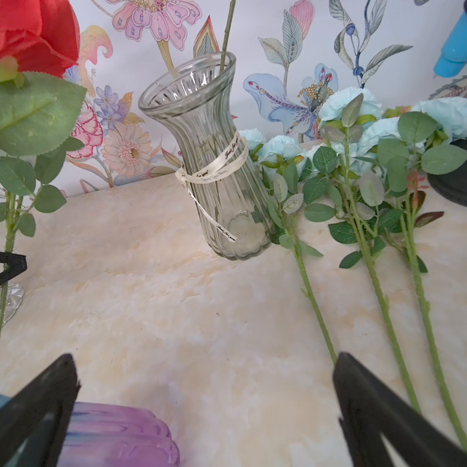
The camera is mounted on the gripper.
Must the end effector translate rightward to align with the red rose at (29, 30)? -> no
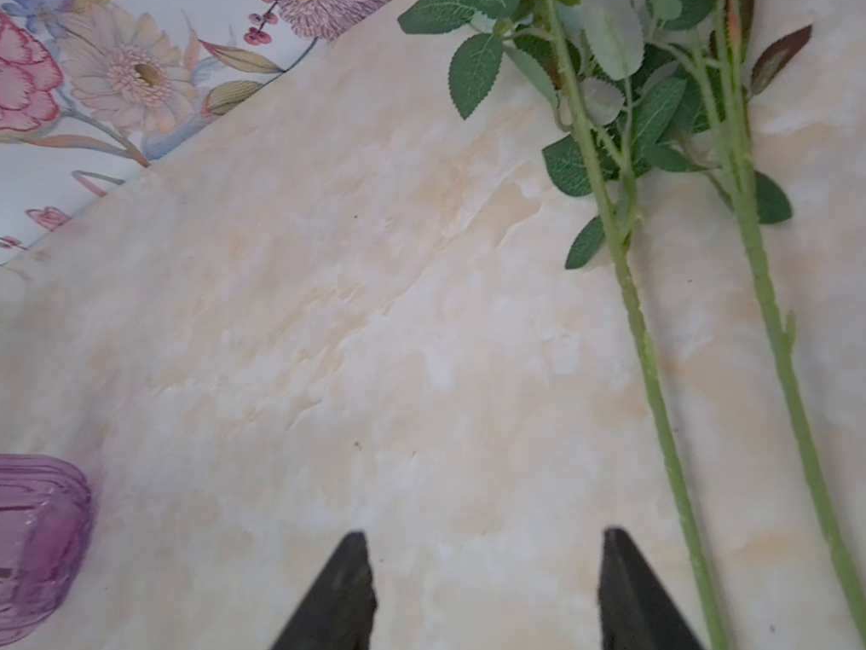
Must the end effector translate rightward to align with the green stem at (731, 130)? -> yes
